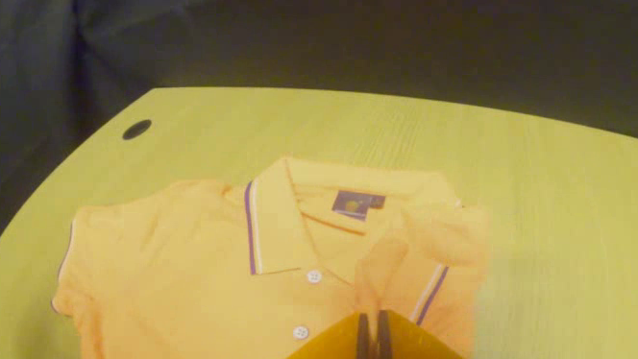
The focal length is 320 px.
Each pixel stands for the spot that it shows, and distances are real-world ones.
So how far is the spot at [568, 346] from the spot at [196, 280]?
0.262 meters
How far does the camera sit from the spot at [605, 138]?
0.252 meters
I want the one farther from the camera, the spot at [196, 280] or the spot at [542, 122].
The spot at [542, 122]
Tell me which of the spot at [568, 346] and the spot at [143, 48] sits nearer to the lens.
The spot at [568, 346]
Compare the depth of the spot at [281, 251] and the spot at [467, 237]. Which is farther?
The spot at [281, 251]
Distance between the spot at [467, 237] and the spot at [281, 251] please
0.130 meters
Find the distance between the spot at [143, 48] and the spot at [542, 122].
0.658 meters
